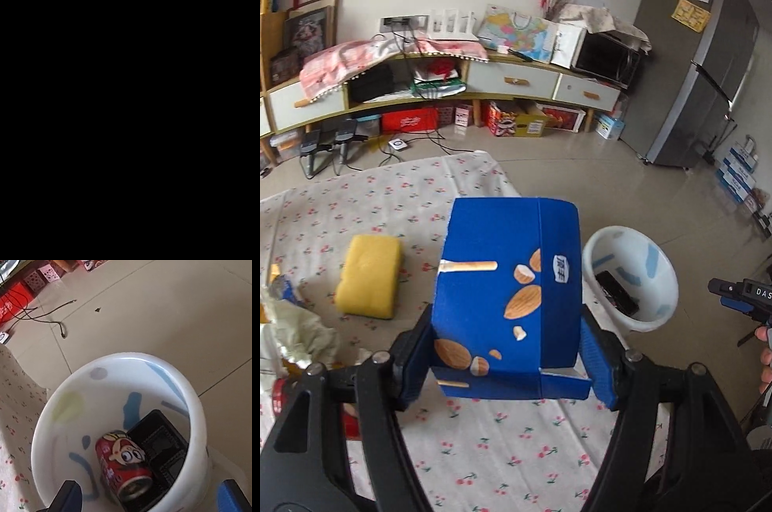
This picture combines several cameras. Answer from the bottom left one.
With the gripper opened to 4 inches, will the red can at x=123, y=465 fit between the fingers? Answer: yes
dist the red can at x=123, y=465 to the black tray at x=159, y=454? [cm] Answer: 6.2
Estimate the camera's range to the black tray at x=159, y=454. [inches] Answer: 13.7
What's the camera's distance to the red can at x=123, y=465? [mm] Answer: 307
